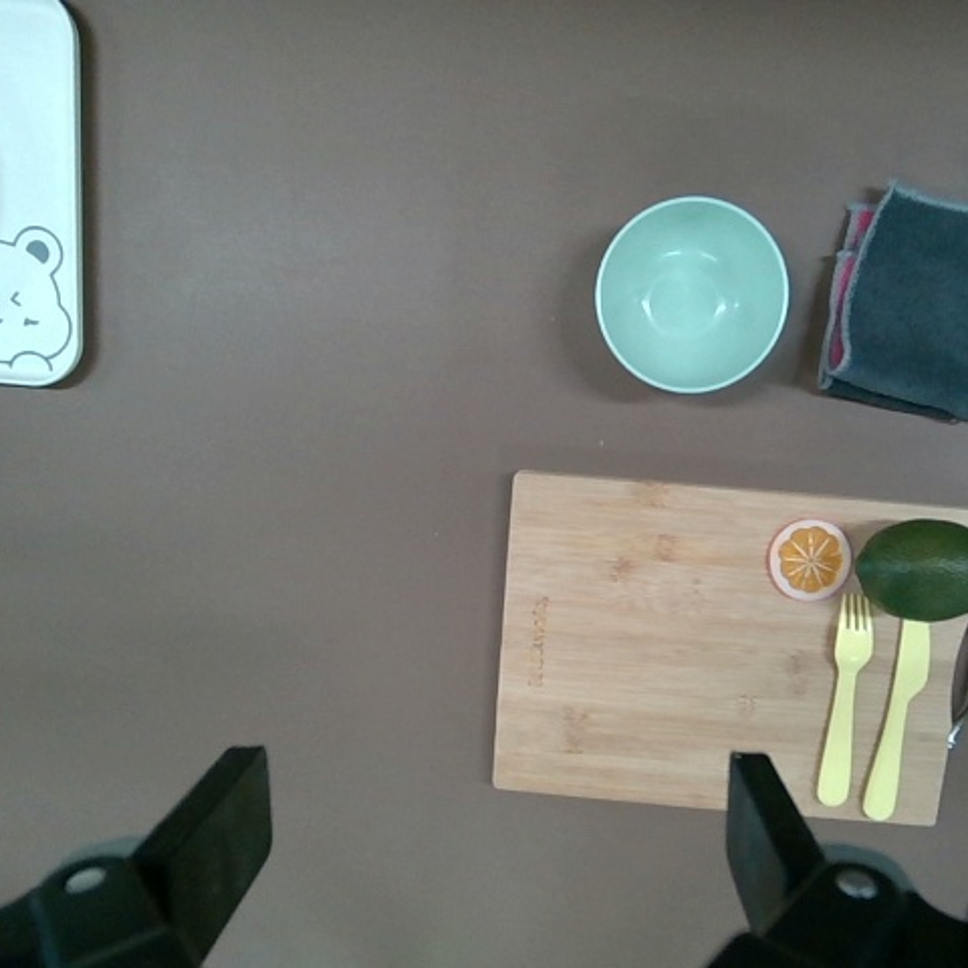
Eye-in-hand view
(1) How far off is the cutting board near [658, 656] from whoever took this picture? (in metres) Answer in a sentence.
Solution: The camera's distance to the cutting board near [658, 656] comes out to 0.563 m.
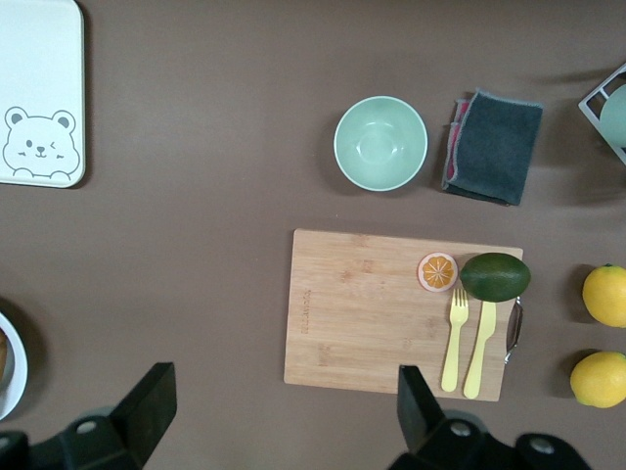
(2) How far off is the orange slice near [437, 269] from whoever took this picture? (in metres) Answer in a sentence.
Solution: The camera's distance to the orange slice near [437, 269] comes out to 0.544 m.
